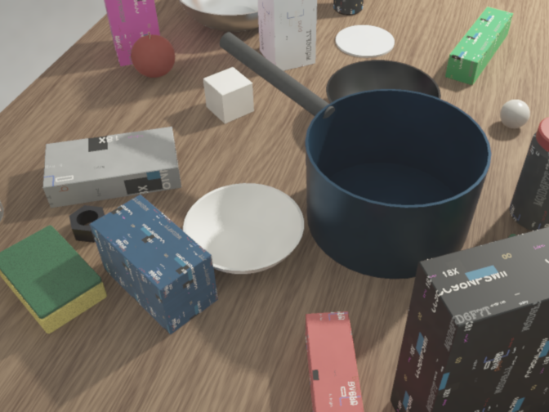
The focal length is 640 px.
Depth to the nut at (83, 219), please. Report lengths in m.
0.765
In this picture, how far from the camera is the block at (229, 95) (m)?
0.876
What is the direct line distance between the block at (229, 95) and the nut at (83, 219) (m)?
0.258
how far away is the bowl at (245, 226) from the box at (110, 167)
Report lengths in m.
0.183
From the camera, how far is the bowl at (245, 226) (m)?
0.756
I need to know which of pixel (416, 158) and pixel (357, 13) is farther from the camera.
pixel (357, 13)
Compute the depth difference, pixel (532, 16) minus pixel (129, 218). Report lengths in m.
0.431
